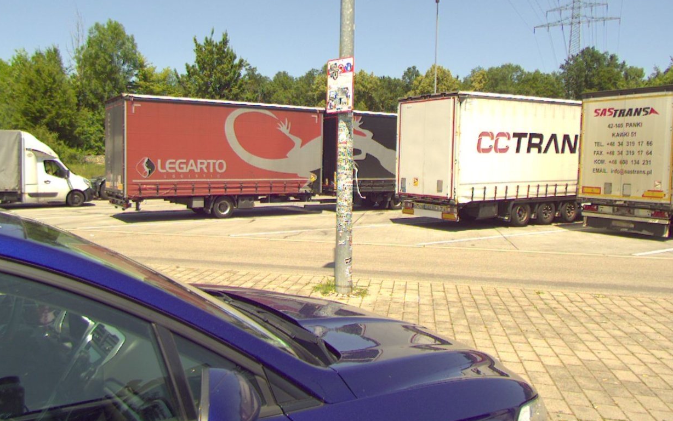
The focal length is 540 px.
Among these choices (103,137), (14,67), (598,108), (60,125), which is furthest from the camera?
(14,67)

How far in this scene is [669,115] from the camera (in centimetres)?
1513

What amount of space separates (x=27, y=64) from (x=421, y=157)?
102 ft

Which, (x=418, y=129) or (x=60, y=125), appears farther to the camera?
(x=60, y=125)

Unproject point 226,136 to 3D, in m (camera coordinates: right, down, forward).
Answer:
(-3.93, -2.50, 18.64)

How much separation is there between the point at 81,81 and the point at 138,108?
26828mm

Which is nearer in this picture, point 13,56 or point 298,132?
point 298,132

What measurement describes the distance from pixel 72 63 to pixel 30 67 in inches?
223

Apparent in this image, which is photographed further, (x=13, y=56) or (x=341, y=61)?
(x=13, y=56)

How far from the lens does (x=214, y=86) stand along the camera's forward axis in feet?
147

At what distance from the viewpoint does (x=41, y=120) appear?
117 feet

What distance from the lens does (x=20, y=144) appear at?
20782 millimetres

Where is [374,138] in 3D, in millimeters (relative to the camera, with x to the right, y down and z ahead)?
(1489, -2866, 22695)

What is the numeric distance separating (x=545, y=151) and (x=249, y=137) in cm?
1009

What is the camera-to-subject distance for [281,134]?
20.1m

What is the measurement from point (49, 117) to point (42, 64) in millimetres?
3897

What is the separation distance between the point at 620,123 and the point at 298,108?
10.4 metres

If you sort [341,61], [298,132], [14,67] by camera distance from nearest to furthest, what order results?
[341,61] → [298,132] → [14,67]

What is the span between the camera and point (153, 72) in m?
41.3

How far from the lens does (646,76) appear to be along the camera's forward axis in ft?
136

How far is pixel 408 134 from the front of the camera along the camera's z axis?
1766 centimetres

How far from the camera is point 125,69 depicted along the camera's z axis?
39082 millimetres

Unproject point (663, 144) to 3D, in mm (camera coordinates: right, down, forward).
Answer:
(8493, -1682, 15245)
